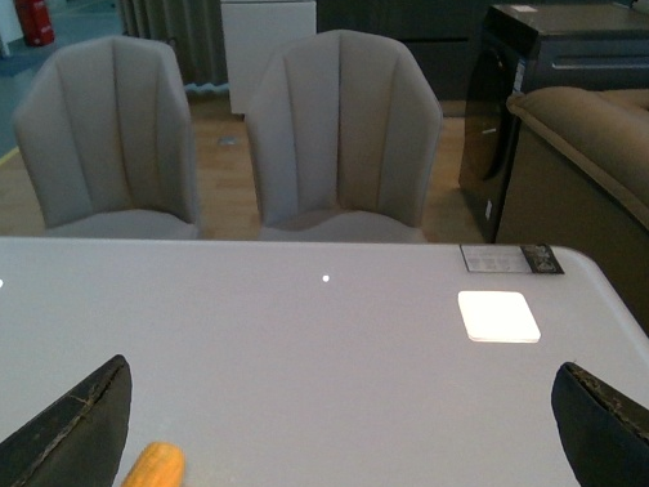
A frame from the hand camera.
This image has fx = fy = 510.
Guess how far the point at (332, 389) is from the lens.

0.558m

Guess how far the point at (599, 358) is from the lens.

0.614m

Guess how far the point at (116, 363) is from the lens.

0.093m

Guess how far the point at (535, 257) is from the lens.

0.792m

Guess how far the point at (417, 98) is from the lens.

1.136m

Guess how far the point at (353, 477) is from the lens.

0.462m

